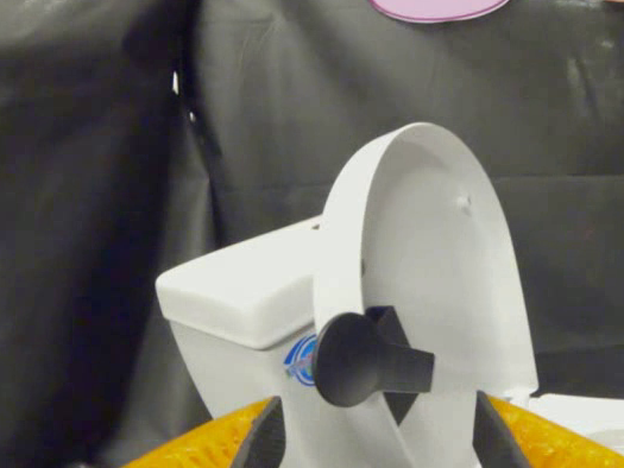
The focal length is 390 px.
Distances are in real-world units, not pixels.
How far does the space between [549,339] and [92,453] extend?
30.70 inches

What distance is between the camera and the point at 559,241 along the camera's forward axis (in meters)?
0.560

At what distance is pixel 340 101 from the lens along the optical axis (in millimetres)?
610

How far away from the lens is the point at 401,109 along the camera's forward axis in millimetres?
591

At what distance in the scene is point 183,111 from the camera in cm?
61.4

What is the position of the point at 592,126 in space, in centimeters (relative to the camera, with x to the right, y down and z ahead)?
(44.6, -21.5, 49.6)

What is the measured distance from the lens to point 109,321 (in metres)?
0.445

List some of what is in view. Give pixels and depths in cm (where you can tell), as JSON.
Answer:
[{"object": "dark round knob handle", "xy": [365, 359]}, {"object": "ring seat", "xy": [383, 460]}, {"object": "white tank", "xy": [240, 293], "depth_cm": 21.5}]

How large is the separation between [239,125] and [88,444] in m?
0.602

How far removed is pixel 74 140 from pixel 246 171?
1.050 feet

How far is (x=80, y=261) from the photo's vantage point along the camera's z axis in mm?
408

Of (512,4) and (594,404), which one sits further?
(512,4)

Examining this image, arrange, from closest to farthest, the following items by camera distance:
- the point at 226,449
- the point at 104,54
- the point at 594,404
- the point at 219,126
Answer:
the point at 226,449, the point at 594,404, the point at 104,54, the point at 219,126

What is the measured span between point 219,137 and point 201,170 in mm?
73

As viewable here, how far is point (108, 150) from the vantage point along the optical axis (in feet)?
1.468

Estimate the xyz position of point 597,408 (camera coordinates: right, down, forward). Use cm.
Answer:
(33.2, 24.1, 32.8)

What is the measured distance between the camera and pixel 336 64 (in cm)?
59.7

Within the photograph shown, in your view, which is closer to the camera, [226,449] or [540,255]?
[226,449]
